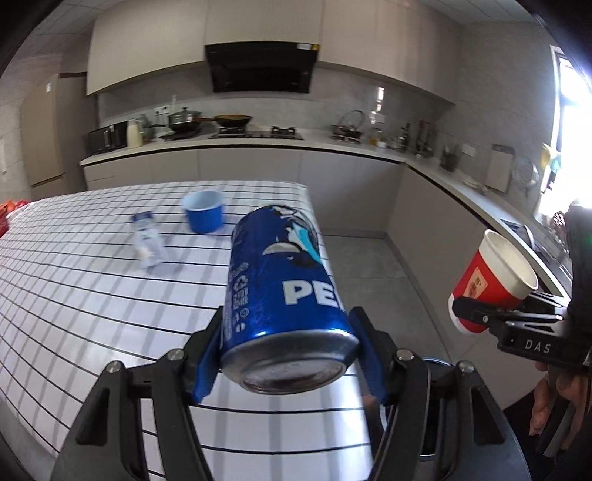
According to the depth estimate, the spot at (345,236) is 2.0 m from the camera.
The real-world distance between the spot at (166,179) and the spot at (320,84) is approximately 1.6 m.
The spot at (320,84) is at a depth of 1.6 m.
